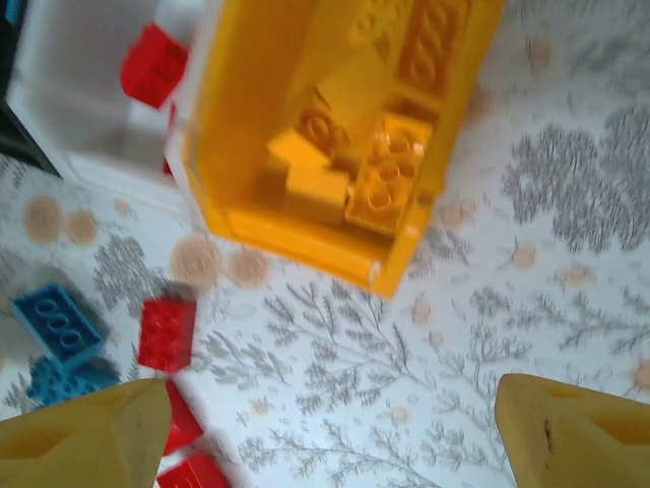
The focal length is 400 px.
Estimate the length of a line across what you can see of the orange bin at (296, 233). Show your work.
Real size ≈ 12.6 cm
Opposite edges: (204, 67), (452, 152)
Size in pixels = √((452 - 204)² + (152 - 67)²) = 262 px
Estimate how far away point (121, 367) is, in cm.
30.6
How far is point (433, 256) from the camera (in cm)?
24.6
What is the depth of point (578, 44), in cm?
22.3
